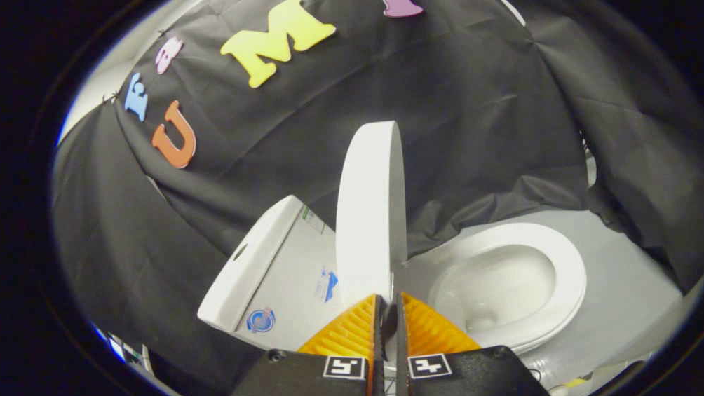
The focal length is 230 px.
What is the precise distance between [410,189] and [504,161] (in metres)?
0.508

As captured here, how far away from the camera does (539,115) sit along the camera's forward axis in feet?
2.149

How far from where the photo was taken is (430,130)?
0.914 m

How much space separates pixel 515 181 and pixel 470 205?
0.298 m

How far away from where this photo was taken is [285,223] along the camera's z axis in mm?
453

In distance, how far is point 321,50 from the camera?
0.707 meters

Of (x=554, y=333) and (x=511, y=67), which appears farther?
(x=511, y=67)

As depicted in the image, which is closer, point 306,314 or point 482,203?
point 306,314

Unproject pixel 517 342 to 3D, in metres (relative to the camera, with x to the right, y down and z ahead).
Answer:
(0.267, 0.286, 0.222)

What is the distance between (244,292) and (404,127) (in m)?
0.893

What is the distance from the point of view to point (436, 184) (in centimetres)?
106.1

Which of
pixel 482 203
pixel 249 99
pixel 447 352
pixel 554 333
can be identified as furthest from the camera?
pixel 482 203

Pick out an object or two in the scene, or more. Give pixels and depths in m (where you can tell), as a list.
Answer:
- raised toilet lid (369, 209)
- bowl (495, 286): 0.472 m

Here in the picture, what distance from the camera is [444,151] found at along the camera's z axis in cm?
96.2

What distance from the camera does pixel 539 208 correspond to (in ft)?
2.678

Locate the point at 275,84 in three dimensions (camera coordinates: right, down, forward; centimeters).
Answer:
(-34.1, -53.5, 78.6)

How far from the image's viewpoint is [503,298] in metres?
0.454

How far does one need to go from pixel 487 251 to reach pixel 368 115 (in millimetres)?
737
